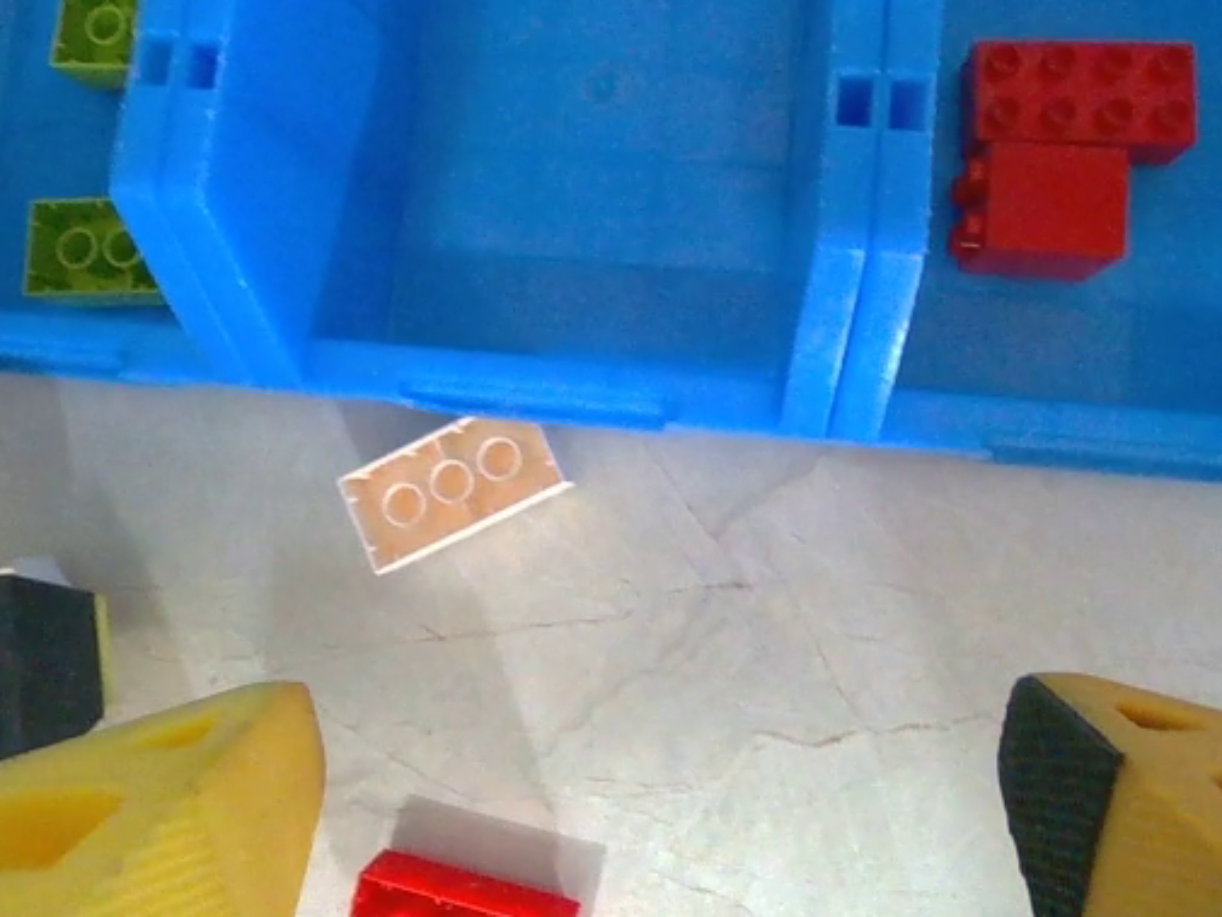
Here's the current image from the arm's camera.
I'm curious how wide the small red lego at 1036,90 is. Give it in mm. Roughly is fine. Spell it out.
Thirty-one millimetres
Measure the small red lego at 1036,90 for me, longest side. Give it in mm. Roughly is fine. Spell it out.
Sixty-four millimetres
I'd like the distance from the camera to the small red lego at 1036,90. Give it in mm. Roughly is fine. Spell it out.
Two hundred eighty-three millimetres
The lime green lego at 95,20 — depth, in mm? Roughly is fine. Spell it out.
Three hundred eleven millimetres
